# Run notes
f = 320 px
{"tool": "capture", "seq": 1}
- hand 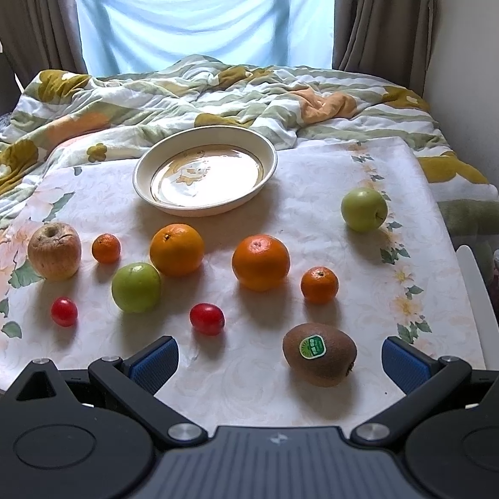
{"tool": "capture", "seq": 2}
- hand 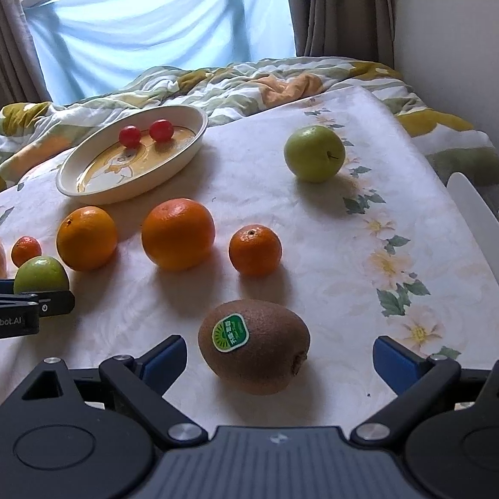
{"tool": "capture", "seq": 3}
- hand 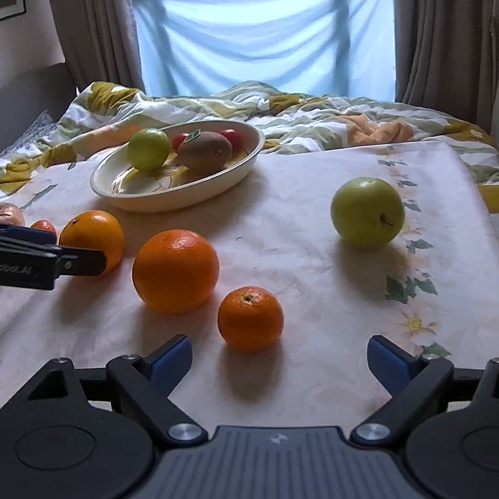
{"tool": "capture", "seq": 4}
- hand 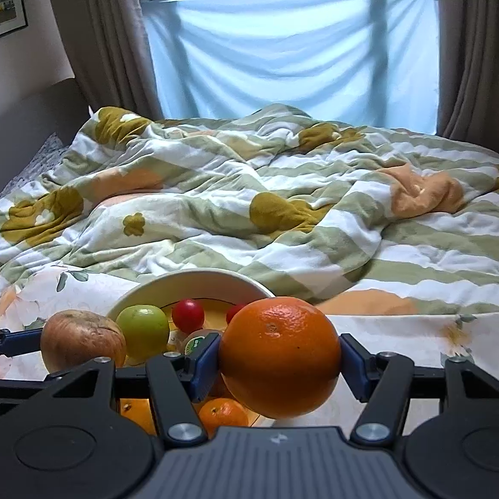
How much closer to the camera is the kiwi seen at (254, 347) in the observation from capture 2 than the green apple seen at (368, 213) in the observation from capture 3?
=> 5.6 centimeters
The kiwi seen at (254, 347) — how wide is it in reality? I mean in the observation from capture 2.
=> 5.7 centimeters
